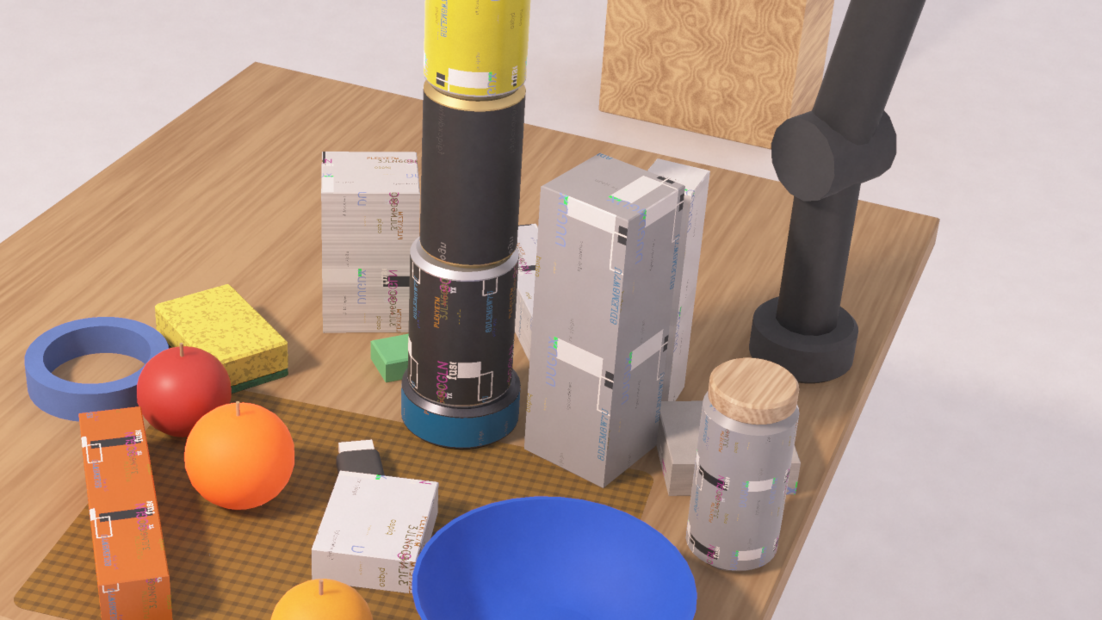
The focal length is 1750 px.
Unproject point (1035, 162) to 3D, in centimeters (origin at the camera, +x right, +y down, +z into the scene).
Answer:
(84.9, -25.9, 307.5)

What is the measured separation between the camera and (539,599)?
1.10 m

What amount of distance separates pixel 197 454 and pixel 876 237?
2.210 ft

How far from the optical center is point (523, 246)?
140.5 cm

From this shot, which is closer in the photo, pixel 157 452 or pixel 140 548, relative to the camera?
pixel 140 548

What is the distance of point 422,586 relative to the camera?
41.17 inches

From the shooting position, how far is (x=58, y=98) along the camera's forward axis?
3060 mm

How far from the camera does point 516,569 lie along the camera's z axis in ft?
3.63

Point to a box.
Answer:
(601,316)

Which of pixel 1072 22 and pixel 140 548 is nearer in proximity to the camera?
pixel 140 548

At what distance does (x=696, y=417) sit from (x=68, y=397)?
44.1 cm

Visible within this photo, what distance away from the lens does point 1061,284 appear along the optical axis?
8.908 feet

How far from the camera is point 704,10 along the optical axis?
297.3cm

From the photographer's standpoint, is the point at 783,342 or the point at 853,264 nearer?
the point at 783,342

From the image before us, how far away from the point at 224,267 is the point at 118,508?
36.7 centimetres

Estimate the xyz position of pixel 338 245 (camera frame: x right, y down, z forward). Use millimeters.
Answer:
(-159, -48, 1316)

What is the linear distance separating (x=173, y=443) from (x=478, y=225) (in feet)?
0.90

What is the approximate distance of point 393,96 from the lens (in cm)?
172.7
